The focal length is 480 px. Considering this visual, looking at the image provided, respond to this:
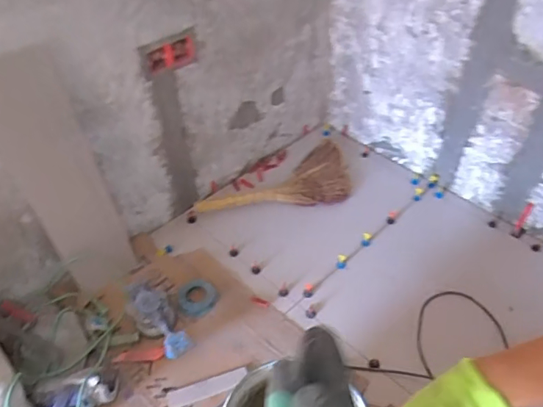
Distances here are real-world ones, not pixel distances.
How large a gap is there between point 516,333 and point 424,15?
1088mm

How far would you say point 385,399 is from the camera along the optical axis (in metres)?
1.316

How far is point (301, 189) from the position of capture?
1877mm

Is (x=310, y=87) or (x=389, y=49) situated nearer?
(x=389, y=49)

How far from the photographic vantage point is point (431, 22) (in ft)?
5.492

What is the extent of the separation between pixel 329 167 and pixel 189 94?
0.668 meters

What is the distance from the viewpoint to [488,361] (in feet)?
1.314

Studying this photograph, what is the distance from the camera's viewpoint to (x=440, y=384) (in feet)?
1.314

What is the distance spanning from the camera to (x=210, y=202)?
1.780 metres

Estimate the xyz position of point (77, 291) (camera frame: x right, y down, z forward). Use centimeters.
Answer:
(-60.3, 27.5, 149.0)

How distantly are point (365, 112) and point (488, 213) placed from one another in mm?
634

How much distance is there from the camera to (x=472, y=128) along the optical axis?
177.4cm

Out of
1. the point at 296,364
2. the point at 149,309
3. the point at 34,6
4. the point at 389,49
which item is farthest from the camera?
the point at 389,49

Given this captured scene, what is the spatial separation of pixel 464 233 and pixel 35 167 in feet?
4.693

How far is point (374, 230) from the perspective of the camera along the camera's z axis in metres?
1.823

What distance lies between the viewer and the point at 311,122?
83.24 inches

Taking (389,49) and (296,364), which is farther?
(389,49)

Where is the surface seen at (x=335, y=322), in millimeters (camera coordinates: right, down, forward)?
(202, 378, 1486)

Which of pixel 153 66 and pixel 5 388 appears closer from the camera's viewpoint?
pixel 5 388

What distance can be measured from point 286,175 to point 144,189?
2.285 ft

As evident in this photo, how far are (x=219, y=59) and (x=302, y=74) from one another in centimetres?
47.5

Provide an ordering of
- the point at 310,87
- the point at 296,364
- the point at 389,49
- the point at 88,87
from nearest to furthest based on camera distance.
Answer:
the point at 296,364, the point at 88,87, the point at 389,49, the point at 310,87

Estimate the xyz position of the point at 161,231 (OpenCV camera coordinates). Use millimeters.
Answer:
(-389, 101, 1709)
